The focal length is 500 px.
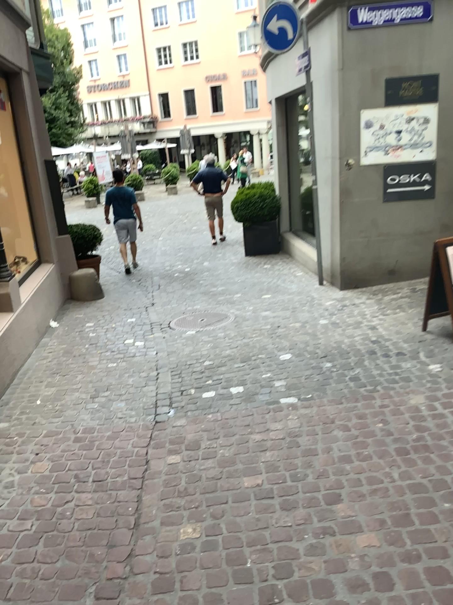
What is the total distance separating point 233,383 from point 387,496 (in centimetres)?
170

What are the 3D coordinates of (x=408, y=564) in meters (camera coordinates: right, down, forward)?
(0.71, 1.05, 1.96)

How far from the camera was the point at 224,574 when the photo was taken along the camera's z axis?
6.60 ft

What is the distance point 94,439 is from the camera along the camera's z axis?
320 cm

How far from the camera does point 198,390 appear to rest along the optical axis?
385 centimetres

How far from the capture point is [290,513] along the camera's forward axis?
2348 mm

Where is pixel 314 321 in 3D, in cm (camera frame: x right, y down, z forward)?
(86, 25, 488)

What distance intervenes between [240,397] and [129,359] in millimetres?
1314

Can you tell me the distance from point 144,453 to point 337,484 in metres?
1.16

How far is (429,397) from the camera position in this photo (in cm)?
326

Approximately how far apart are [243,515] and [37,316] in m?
3.31

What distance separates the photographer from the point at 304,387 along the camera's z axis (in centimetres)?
367

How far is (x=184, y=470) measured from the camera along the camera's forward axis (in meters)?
2.80

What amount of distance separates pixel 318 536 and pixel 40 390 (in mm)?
2612

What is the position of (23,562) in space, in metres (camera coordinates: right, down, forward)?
(-0.87, 1.15, 2.17)

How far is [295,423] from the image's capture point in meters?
3.18

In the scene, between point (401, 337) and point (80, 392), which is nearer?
point (80, 392)

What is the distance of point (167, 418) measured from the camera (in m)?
3.46

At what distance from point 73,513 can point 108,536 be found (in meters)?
0.28
